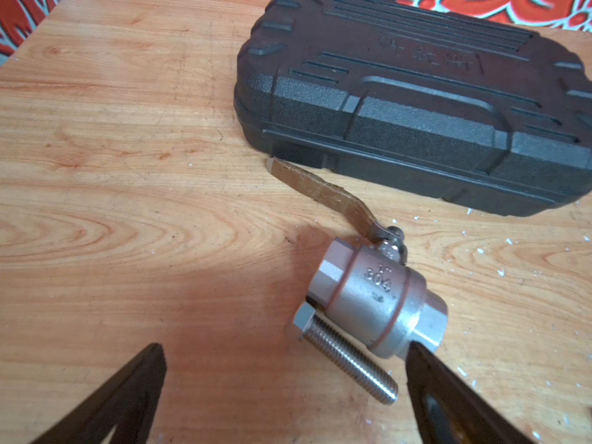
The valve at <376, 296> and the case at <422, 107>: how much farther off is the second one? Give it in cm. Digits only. 2.6
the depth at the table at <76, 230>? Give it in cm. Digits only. 16.3
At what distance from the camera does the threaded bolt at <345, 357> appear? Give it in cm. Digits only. 13.5
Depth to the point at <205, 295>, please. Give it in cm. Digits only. 15.5
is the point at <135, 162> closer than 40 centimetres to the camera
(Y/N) Y
